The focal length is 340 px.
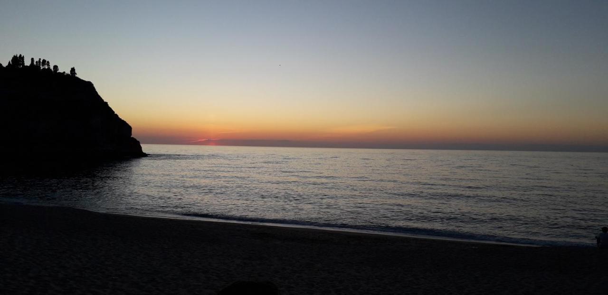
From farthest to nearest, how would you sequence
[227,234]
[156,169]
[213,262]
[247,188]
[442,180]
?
[156,169] > [442,180] > [247,188] > [227,234] > [213,262]

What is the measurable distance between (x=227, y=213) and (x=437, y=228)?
17157 millimetres

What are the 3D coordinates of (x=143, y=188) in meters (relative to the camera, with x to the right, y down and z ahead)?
(-21.05, 5.33, 44.16)

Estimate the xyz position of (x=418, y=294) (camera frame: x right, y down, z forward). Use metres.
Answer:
(3.86, 4.96, 11.30)

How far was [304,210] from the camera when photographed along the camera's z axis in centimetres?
3150

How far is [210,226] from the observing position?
880 inches

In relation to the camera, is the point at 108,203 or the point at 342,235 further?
the point at 108,203

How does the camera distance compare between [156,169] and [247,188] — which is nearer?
[247,188]

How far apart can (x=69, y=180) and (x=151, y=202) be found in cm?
2329

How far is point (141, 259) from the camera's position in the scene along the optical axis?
45.9 ft

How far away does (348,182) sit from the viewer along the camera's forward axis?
5797 centimetres

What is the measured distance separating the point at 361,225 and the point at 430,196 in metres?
19.3

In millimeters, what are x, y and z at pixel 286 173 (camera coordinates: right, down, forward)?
(-4069, 5914, 76812)

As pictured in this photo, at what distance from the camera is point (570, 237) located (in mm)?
22828

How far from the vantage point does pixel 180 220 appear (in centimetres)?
2411

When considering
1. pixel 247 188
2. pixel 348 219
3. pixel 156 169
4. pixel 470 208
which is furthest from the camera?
pixel 156 169

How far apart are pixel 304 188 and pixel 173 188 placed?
1798 cm

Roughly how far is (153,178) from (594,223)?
5805cm

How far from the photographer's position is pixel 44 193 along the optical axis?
119 ft

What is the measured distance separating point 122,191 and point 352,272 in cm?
3576

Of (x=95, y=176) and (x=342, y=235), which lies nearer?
(x=342, y=235)

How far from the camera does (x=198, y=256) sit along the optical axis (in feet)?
49.1

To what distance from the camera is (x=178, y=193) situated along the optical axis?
1596 inches
